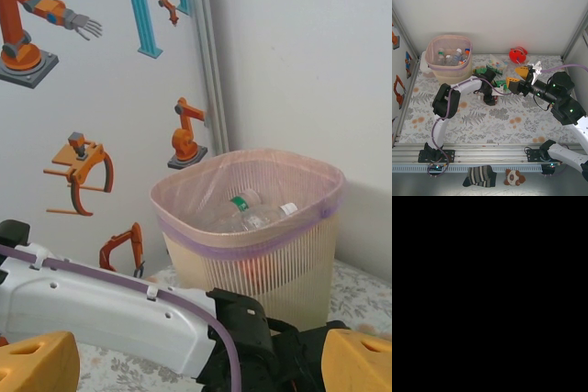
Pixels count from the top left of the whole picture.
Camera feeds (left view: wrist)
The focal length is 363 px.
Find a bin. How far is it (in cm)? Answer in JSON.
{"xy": [271, 273], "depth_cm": 45.2}
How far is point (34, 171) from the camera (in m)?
0.721
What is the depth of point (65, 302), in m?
0.276
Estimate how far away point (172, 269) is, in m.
0.883
